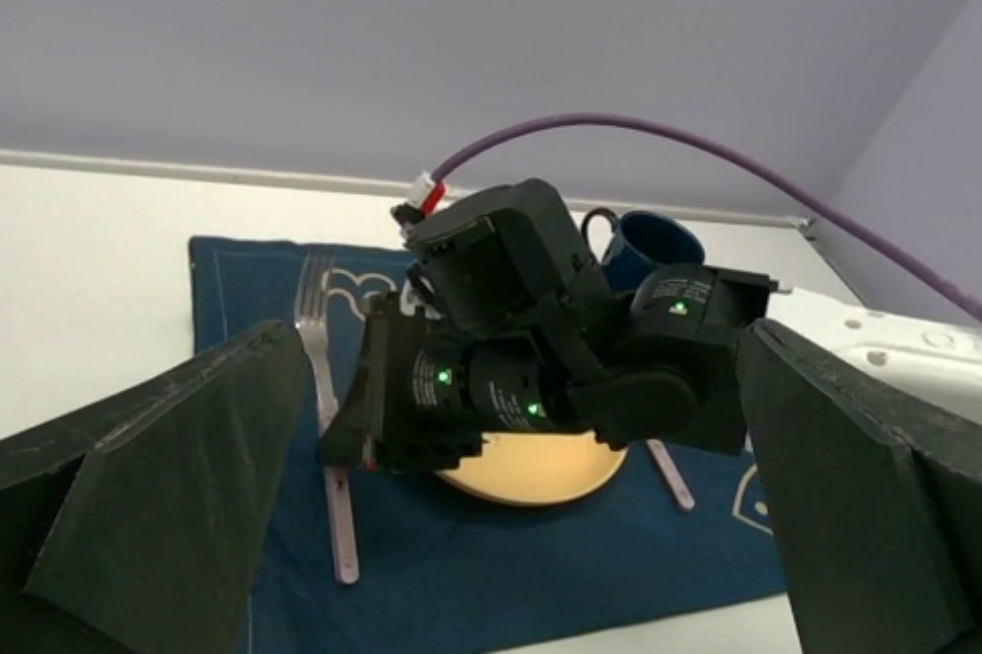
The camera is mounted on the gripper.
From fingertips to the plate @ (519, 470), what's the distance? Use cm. 44.8
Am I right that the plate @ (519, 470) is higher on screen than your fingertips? no
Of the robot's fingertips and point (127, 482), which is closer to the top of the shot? the robot's fingertips
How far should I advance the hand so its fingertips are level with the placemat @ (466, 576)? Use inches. 2.7
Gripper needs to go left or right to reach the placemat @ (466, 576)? left
